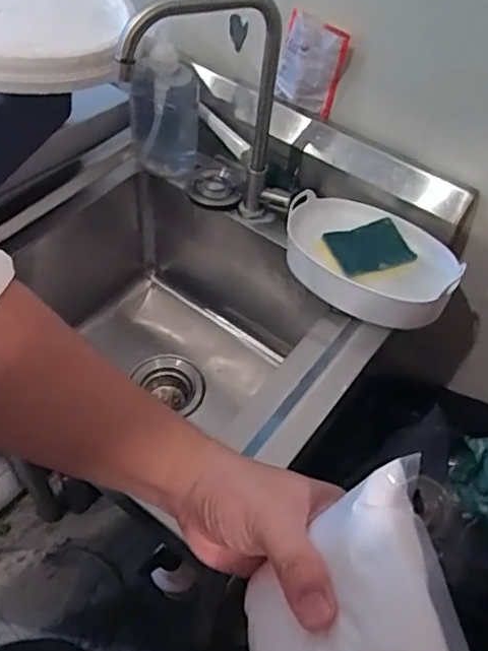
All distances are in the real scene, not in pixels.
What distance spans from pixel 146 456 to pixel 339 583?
0.136 meters

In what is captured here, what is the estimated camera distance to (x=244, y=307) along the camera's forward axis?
93.8cm

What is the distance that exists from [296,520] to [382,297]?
0.382m

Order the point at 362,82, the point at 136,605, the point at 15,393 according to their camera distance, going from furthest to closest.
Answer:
the point at 136,605
the point at 362,82
the point at 15,393

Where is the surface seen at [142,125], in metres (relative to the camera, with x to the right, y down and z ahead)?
(-0.142, -0.281, 0.844)

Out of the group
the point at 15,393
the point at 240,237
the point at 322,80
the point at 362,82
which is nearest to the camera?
the point at 15,393

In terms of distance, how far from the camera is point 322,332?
73.3 cm

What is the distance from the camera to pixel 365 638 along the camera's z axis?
11.08 inches

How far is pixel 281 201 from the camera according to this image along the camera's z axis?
795 millimetres

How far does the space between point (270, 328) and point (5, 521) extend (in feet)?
2.573

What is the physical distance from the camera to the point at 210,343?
96.5 cm

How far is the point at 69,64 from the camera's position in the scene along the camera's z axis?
25.06 inches

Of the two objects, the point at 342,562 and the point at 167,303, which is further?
the point at 167,303

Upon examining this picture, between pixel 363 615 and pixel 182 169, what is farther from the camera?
pixel 182 169

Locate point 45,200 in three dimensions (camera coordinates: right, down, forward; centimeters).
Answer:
(-27.7, -17.5, 84.2)

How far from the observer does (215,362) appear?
952 mm

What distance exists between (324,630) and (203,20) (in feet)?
2.433

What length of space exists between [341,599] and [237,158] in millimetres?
647

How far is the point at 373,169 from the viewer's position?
0.753 meters

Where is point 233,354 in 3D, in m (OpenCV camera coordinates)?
(-0.017, 0.046, 0.950)

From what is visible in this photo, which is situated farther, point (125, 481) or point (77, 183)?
point (77, 183)

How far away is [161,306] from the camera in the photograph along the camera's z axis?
1.010m

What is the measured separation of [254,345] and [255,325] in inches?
1.28
